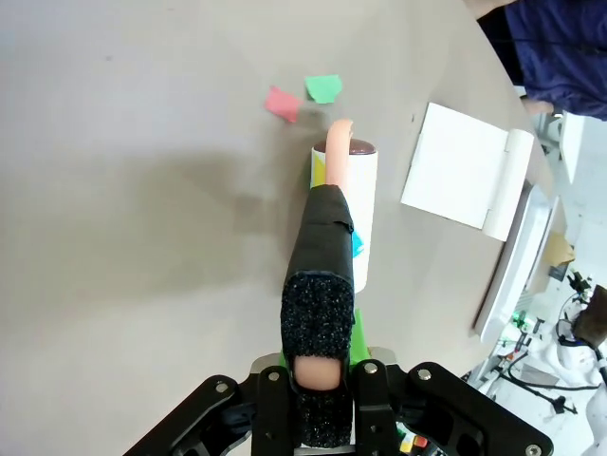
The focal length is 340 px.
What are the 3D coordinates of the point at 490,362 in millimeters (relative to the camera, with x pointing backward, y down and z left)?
(-2000, 781, -1213)

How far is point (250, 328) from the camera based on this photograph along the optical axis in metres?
0.248

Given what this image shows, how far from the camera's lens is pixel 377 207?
29.8cm

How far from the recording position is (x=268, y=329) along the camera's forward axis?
0.856 feet

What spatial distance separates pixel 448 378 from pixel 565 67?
0.606 metres

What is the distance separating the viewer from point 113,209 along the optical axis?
15.5 cm

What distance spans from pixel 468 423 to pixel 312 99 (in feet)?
0.663

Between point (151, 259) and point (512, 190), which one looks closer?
point (151, 259)

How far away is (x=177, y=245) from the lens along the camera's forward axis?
7.39 inches

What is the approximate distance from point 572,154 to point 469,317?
43.64 inches

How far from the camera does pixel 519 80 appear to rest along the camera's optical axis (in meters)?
0.506

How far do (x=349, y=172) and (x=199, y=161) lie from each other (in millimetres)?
86

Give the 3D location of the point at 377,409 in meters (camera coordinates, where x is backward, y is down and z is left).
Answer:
(-0.086, 0.045, -0.019)

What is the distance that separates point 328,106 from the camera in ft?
0.735

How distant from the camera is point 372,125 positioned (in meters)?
0.258

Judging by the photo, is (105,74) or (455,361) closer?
(105,74)

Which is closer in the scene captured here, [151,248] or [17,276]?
[17,276]
